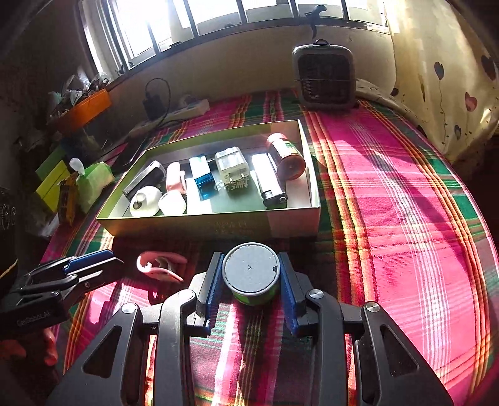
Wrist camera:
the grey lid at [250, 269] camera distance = 10.2 centimeters
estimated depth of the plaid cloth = 12.2 centimeters
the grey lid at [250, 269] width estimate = 2.9 centimeters
